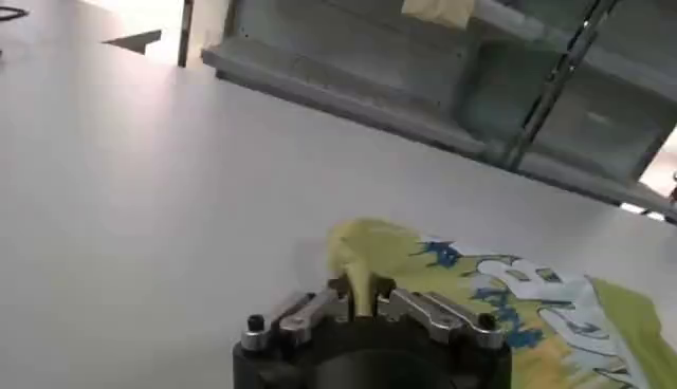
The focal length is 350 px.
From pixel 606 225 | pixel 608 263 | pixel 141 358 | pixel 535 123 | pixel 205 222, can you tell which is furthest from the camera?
pixel 535 123

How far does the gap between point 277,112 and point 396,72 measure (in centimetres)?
99.5

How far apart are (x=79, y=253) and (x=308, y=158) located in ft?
0.831

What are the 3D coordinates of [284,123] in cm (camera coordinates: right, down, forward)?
(-7.6, -10.4, 47.9)

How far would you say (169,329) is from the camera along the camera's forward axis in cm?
16.9

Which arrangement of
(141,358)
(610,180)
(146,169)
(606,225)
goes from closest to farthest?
(141,358), (146,169), (606,225), (610,180)

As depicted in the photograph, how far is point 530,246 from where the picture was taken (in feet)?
1.325

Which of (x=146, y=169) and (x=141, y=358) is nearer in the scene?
(x=141, y=358)

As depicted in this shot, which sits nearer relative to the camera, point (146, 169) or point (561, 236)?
point (146, 169)

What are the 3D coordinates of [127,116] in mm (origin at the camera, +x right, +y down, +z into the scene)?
(-208, -81, 340)

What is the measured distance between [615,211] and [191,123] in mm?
794

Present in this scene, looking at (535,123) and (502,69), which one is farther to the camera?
(502,69)

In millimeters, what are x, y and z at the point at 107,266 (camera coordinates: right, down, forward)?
(-126, 37, 187)

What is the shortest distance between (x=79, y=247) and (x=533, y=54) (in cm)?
120.2

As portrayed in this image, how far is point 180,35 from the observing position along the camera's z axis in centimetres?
84.0

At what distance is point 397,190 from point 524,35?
0.892m

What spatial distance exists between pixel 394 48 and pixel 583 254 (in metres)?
1.101

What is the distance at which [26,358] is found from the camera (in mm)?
139

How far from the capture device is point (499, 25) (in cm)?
98.6

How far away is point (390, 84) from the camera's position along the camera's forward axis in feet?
4.592

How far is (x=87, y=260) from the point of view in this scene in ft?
0.611

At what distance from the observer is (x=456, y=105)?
55.23 inches

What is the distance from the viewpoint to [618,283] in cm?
39.6
